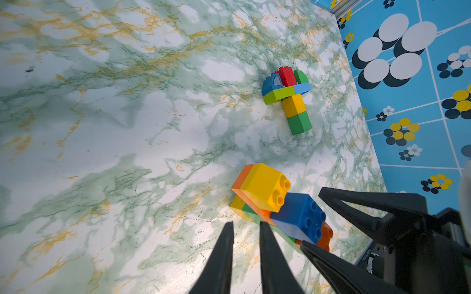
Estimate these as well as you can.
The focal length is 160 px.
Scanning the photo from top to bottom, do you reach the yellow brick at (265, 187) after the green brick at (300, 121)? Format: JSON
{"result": "yes"}
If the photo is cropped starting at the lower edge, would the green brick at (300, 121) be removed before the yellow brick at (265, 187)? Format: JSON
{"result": "no"}
